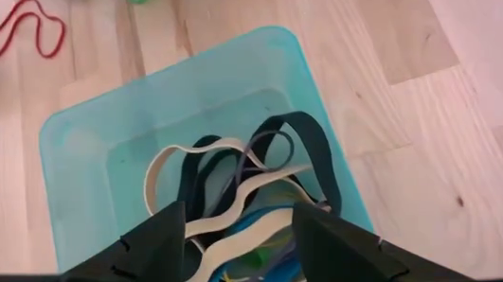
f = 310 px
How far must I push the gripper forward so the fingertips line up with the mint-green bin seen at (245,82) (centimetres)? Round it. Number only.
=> 16
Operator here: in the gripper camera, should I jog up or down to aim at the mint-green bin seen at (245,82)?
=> up
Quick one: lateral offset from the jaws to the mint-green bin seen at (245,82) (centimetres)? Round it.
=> right by 2
